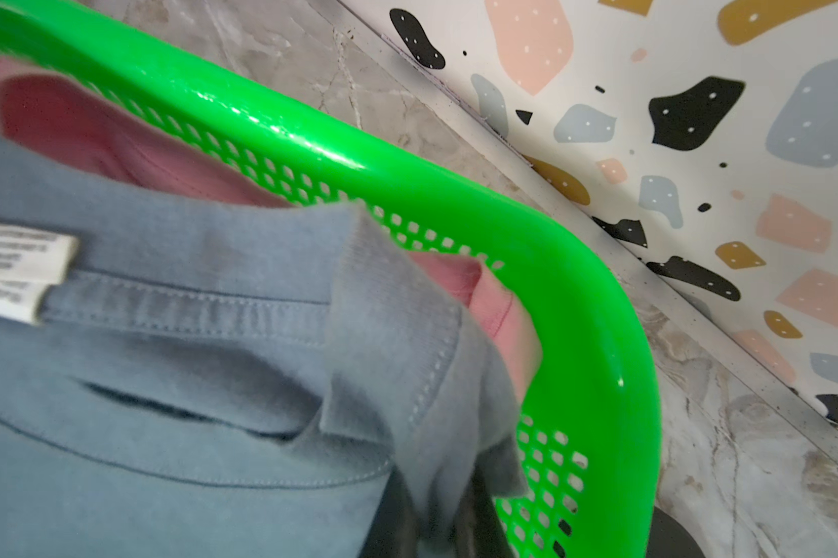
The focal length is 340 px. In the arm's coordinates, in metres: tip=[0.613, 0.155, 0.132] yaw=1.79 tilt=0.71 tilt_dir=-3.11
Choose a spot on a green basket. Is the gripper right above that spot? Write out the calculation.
Green basket: pixel (577, 527)
Where the gripper would land: (440, 469)
Offset right in the picture ≈ 0.052 m
Offset up in the picture ≈ -0.025 m
Picture right, in the arm's axes = (cos(yaw), sin(yaw)) = (cos(1.79), sin(1.79)) = (-0.217, 0.976)
Picture up, in the arm's axes = (-sin(yaw), cos(yaw)) = (-0.976, -0.217)
Move = offset right * picture right + offset up * picture up = 0.052 * (-0.217, 0.976) + (-0.025) * (-0.976, -0.217) = (0.013, 0.056) m
Target = tip + move = (0.613, 0.155) + (0.013, 0.056) = (0.626, 0.211) m
Distance to move = sqrt(0.013^2 + 0.056^2) = 0.057 m
Lined up (within 0.02 m)? 0.057 >= 0.02, so no
